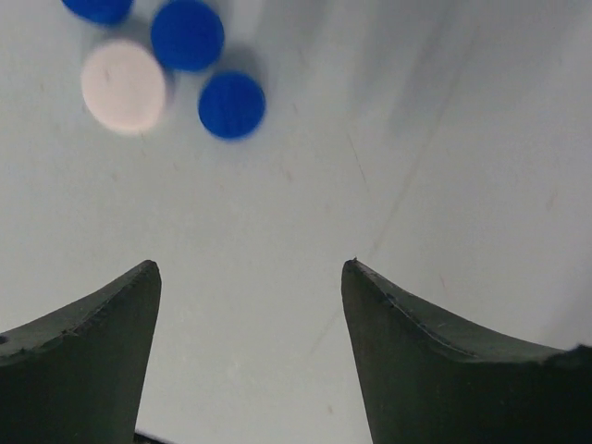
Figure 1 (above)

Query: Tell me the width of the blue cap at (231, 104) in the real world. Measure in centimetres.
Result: 3.0
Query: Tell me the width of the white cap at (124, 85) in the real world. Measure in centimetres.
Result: 3.8
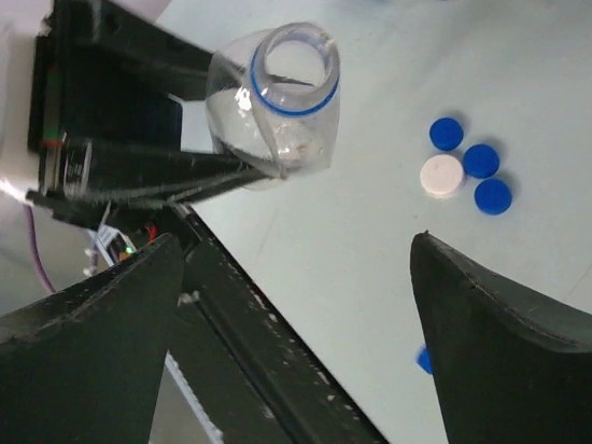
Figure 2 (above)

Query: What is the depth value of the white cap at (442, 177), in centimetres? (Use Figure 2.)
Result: 42.0
